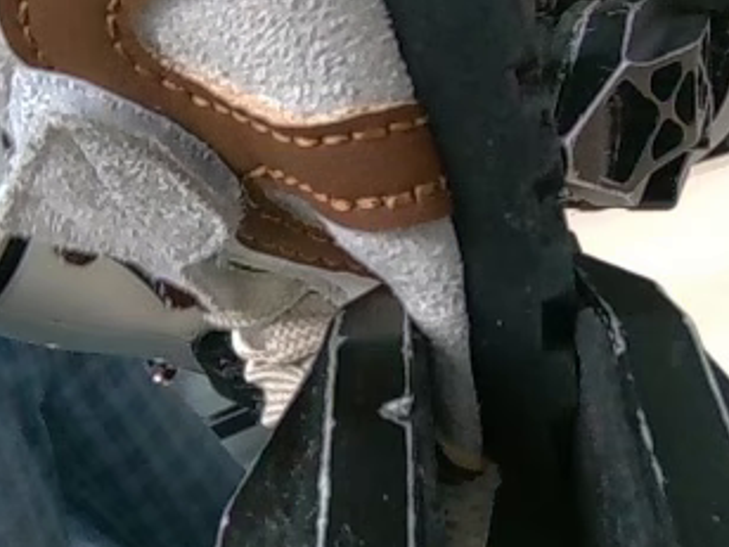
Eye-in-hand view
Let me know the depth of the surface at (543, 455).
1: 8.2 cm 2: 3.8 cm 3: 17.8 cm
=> 1
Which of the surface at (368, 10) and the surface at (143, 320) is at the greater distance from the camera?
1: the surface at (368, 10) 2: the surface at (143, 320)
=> 2
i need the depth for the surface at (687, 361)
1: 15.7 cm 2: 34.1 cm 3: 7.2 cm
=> 3
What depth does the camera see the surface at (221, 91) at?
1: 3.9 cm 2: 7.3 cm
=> 2
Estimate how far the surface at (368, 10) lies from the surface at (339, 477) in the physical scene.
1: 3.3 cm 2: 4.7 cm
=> 1
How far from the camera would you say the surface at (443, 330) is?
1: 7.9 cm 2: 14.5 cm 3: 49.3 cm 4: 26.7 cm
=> 1
